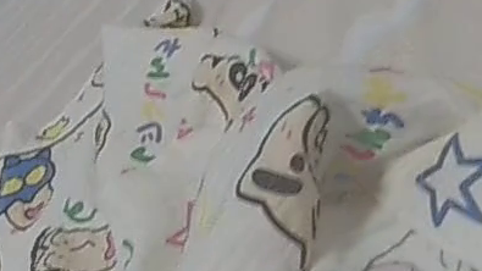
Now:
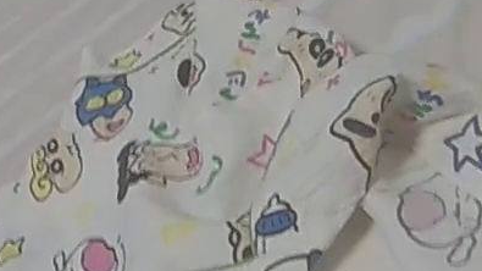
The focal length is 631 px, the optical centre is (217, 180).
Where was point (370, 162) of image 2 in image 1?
[301, 232]
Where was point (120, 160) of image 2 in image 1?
[32, 255]
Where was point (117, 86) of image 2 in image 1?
[40, 162]
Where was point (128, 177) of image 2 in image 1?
out of view
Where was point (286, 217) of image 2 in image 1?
out of view
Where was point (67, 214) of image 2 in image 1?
out of view
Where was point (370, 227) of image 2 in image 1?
out of view
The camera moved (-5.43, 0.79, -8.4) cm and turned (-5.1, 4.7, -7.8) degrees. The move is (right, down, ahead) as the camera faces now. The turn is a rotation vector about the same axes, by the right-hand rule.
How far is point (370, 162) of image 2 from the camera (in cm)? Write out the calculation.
Same point in image 1: (301, 232)
Lens distortion: small
Corrected for the turn = (301, 232) rotated by (5.1, -4.7, 7.8) degrees = (245, 183)
Shift in x = 245 - 370 = -125 px
Pixels from centre = 245 - 217 = 28 px
Depth = (focal length * move right - pixels from centre * move ahead) / shift = (631 * (-5.43) - 28 * (-8.4)) / (-125) = (-3426.33 - (-235.2)) / (-125) = -3191.13 / (-125) = 25.5 cm
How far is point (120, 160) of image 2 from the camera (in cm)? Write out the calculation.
Same point in image 1: (32, 255)
Lens distortion: too large to triangulate
Depth by eye ~ 35.7 cm
